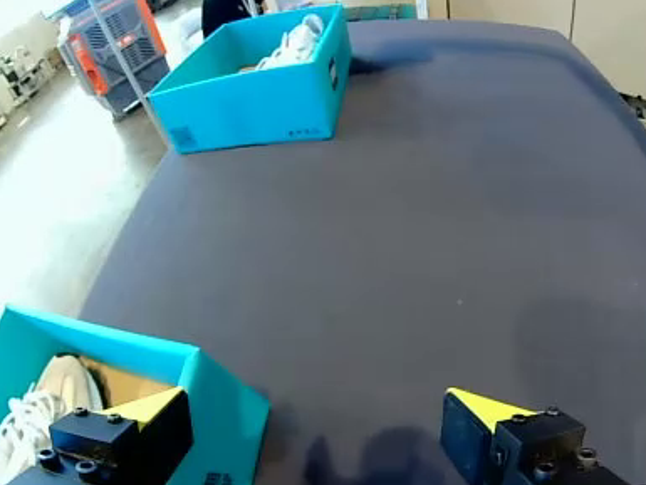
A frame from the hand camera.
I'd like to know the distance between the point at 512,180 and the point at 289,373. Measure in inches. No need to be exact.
That's roughly 15 inches.
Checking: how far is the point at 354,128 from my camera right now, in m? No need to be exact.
Maybe 0.57 meters.
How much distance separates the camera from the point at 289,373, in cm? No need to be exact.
I'd say 34 centimeters.
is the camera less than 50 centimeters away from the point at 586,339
yes
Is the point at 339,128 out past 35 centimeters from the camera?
yes
